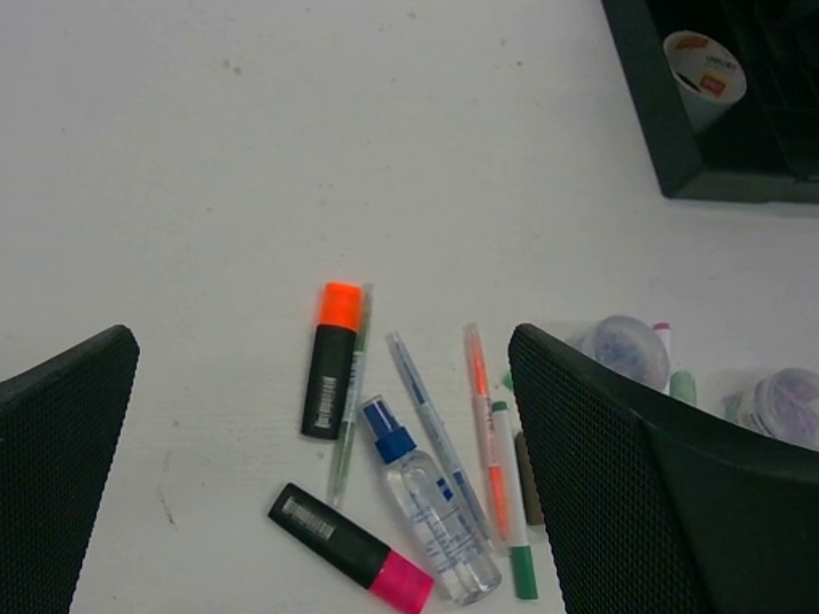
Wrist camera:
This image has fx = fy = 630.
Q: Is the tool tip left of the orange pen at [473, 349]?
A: Yep
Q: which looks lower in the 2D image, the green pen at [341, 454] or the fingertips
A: The green pen at [341, 454]
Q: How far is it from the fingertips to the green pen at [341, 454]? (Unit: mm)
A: 261
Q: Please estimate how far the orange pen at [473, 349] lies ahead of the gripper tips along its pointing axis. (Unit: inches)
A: 7
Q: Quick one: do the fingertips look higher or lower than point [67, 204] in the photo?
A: Lower
